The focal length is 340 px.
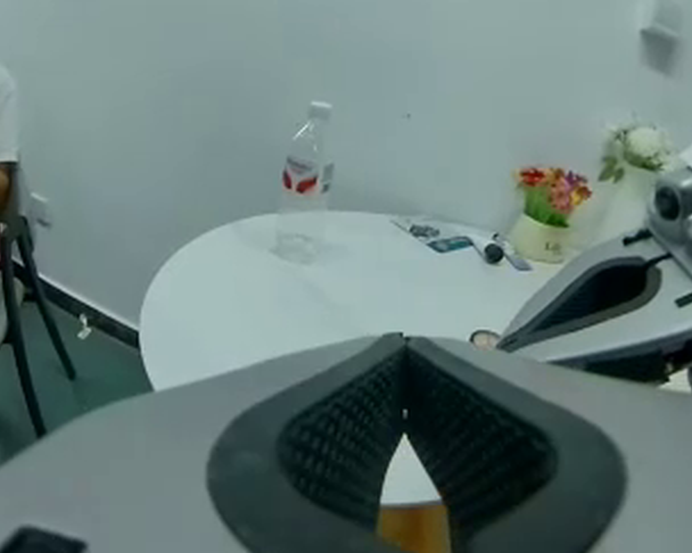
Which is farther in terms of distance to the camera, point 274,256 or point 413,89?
point 413,89

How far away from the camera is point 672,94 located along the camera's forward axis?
19.63 inches

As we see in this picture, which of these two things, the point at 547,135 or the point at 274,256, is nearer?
the point at 274,256

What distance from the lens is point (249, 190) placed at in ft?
2.756

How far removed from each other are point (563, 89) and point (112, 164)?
1.230m

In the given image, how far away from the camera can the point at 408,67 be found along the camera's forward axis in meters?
0.617

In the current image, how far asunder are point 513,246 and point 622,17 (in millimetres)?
584

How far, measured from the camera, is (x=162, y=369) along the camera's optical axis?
317 millimetres

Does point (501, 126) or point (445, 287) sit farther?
point (501, 126)

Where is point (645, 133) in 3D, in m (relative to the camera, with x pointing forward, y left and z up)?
(0.477, -0.584, 0.242)

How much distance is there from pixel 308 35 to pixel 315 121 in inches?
15.07

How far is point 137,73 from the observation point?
76.3 centimetres

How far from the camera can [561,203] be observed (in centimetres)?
56.2

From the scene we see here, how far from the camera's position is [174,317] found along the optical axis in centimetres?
37.6

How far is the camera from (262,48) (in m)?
0.664

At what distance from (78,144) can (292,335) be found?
1051 mm

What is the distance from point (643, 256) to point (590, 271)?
0.098 feet

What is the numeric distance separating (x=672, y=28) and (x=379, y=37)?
68.2 cm

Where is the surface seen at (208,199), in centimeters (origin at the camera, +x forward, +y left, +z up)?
(88.2, 36.8, 18.9)

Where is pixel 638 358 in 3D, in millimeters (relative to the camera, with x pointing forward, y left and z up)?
(121, -121, -44)

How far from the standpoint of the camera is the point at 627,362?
0.409 feet
